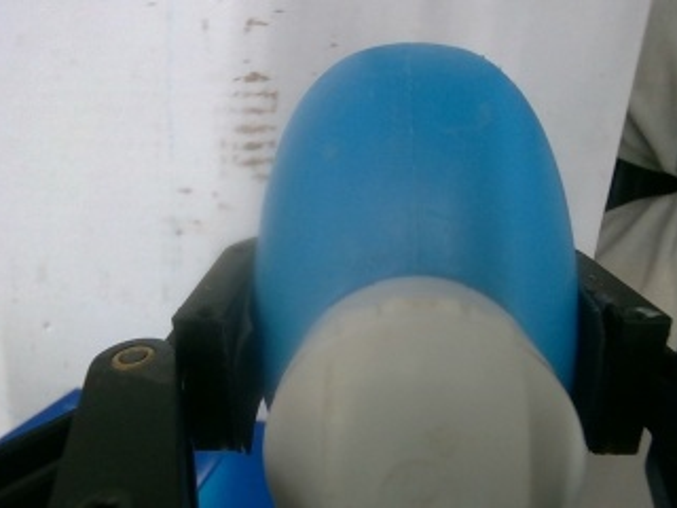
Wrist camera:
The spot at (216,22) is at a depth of 303 millimetres.
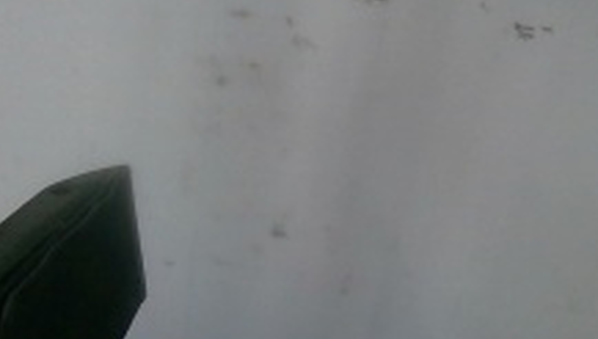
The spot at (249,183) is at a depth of 283 millimetres.
